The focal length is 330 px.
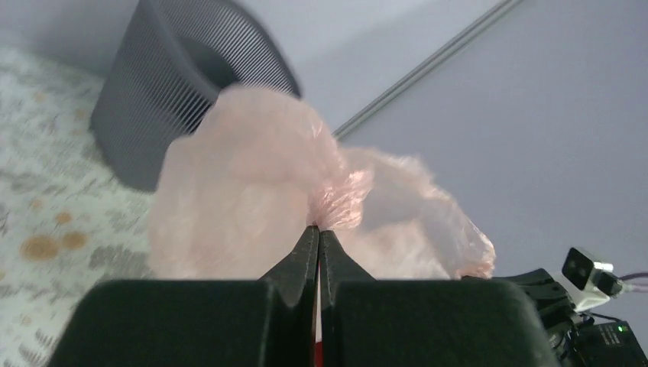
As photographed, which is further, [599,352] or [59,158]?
[59,158]

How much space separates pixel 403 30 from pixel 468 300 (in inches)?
35.77

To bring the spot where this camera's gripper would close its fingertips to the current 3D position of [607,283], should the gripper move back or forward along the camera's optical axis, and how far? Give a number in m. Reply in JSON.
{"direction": "forward", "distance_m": 0.216}

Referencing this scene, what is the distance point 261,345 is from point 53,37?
0.776 m

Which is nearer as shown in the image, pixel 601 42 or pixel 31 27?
pixel 31 27

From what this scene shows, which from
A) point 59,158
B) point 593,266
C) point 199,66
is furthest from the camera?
point 199,66

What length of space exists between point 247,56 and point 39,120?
36.3cm

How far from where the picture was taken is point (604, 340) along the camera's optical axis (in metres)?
0.376

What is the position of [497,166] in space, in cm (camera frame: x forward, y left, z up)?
(82.6, -43.3, 5.2)

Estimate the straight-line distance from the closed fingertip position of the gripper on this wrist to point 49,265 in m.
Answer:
0.486

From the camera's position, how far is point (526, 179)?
2.564ft

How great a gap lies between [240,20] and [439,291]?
26.63 inches

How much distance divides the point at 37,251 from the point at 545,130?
99.4 cm

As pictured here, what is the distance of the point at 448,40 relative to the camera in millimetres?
910

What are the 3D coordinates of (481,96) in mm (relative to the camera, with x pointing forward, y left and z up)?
(867, -415, 240)

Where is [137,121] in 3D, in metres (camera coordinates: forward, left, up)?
(0.484, 0.280, 0.097)

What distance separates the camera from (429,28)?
0.849m

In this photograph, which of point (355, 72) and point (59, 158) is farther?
point (355, 72)

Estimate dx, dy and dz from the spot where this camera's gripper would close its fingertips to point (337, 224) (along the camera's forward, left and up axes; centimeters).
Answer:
(5.9, -1.0, -0.5)

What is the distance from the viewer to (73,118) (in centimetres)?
56.8

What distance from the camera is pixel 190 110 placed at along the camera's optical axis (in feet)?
1.434

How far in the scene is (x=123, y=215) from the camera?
1.804 feet

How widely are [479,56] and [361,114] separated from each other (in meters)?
0.379

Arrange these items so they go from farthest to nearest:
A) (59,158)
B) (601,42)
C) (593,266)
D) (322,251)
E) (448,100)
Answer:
(448,100), (601,42), (59,158), (593,266), (322,251)

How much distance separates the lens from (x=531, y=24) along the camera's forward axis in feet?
2.649

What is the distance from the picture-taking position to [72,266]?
18.25 inches

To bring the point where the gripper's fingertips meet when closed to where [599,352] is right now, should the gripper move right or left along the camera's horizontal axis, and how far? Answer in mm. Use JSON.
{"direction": "right", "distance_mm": 316}
